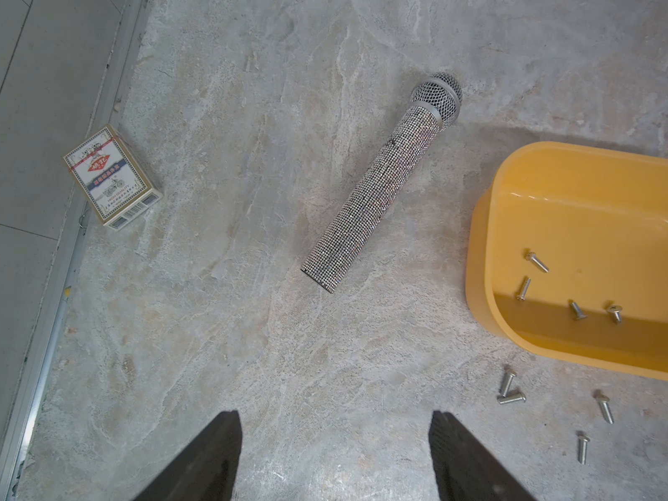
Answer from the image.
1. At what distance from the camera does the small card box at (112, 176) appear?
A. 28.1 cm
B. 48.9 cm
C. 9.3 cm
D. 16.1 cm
A
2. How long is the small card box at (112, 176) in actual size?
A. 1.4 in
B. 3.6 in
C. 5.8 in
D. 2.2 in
B
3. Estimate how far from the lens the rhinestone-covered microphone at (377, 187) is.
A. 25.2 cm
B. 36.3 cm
A
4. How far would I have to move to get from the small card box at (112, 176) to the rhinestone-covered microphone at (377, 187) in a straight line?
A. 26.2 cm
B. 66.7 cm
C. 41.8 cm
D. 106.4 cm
A
